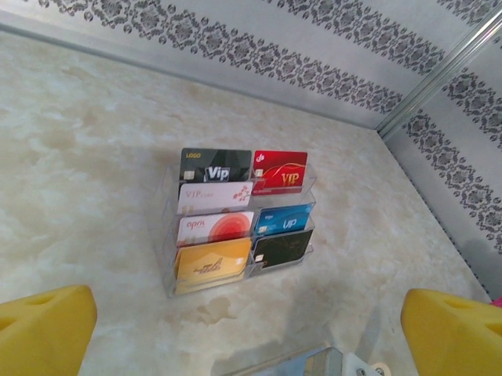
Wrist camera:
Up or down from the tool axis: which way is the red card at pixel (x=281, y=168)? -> down
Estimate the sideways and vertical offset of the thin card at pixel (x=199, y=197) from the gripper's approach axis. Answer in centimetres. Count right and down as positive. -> -4.9, 7.3
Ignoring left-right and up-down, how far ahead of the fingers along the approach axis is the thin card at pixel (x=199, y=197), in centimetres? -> 21.0
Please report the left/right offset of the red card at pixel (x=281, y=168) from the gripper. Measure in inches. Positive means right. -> 1.6
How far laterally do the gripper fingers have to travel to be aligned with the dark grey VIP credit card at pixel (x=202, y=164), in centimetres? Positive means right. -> -4.7
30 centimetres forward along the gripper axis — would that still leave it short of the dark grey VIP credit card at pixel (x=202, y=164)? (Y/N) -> N
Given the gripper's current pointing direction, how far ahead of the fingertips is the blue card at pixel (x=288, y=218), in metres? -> 0.263
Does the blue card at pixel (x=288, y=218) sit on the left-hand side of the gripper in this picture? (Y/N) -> N
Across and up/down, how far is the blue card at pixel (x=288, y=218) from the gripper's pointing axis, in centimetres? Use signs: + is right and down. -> 5.0, 13.0
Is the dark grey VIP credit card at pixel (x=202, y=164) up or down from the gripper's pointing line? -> down
